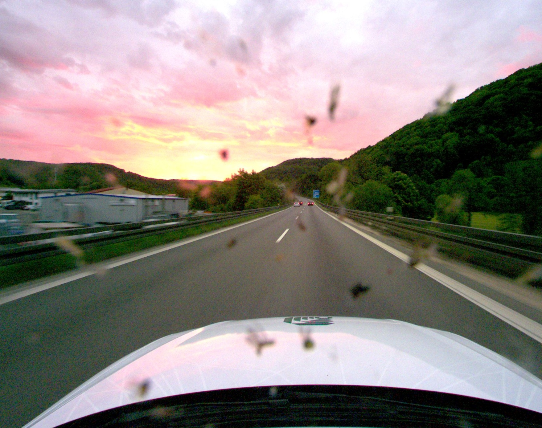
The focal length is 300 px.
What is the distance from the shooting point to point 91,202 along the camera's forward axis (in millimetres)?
48421

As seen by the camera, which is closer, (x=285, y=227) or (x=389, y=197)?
(x=285, y=227)

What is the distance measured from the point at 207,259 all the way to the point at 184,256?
42.5 inches

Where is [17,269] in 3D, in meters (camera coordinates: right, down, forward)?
(-5.29, 1.14, 7.00)

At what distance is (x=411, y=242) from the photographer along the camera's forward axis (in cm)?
1092

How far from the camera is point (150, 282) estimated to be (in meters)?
6.38

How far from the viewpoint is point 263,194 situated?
62.2m

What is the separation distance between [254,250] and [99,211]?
45685 mm

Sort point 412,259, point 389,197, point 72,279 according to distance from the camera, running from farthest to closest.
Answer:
point 389,197, point 412,259, point 72,279

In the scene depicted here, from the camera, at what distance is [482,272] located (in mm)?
6183

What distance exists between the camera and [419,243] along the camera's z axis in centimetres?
1041

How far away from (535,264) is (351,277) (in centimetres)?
318

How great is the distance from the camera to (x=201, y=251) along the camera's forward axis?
33.7 ft

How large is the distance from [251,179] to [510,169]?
169 ft

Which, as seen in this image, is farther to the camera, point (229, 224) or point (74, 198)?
point (74, 198)

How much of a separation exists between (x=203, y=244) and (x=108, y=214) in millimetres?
41909

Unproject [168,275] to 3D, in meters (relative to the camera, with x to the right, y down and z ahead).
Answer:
(-2.21, 1.33, 6.95)

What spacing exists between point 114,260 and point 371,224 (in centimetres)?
1545

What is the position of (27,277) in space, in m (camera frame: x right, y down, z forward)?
(-5.02, 1.30, 6.93)

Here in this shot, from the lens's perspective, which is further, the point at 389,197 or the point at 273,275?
the point at 389,197

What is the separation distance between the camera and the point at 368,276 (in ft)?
20.2

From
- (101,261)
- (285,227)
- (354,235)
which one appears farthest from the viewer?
(285,227)

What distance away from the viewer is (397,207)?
58.6 metres
